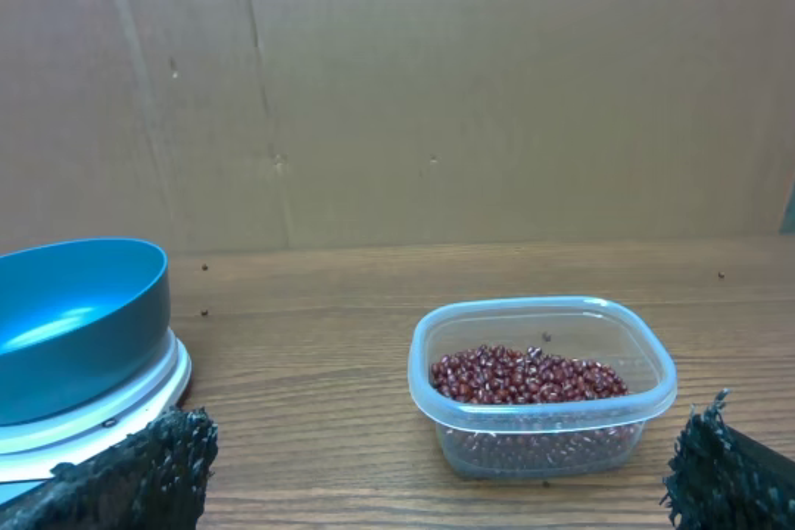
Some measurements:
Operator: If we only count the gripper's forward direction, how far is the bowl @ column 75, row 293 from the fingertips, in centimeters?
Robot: Looks like 27.3 cm.
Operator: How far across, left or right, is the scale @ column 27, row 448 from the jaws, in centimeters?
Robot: 25.8 cm left, roughly.
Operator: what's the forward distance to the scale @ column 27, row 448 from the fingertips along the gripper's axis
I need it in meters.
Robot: About 0.142 m, forward only.
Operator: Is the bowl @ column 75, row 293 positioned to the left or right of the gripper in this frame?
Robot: Should be left.
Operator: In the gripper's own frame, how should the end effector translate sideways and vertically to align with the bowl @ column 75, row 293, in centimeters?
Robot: The gripper should go 31.2 cm left and 11.5 cm down.
